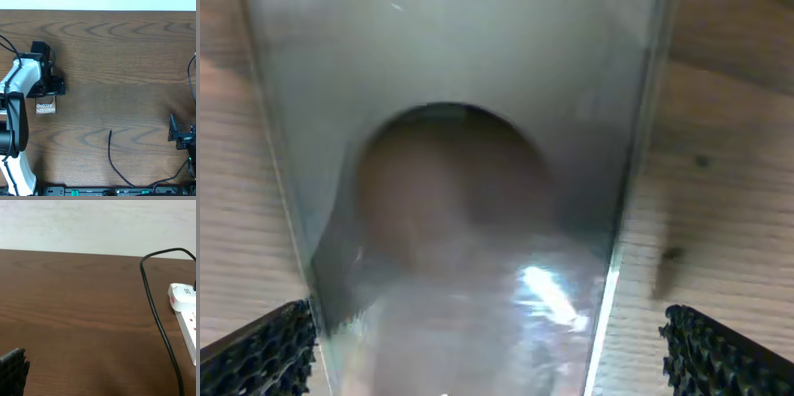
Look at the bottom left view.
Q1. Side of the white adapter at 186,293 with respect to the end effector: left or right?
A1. Right.

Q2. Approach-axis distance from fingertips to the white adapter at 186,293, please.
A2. Approx. 23.1 cm.

